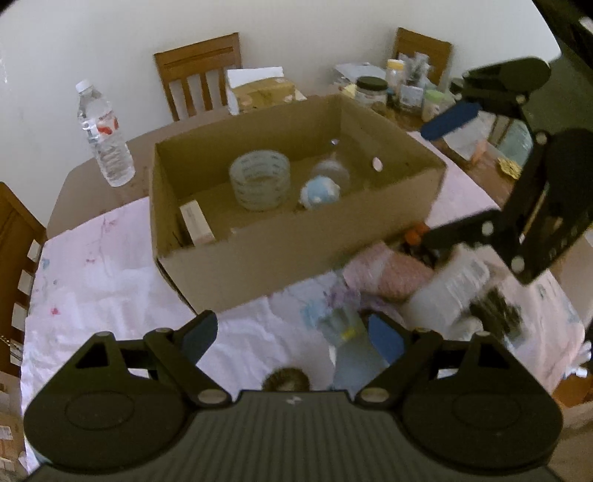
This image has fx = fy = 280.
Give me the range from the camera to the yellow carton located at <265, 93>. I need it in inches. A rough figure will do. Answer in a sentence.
That's 20 in.
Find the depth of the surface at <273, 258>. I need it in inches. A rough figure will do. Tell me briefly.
Roughly 9 in from the viewpoint.
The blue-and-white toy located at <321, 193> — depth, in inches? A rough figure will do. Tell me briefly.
13 in, roughly.
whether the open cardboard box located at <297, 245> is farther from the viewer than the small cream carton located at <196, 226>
Nope
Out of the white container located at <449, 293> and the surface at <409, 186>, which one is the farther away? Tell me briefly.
Probably the surface at <409, 186>.
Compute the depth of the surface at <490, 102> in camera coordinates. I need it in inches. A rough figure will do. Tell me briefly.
Roughly 5 in.
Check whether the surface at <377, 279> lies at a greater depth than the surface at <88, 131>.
Nope
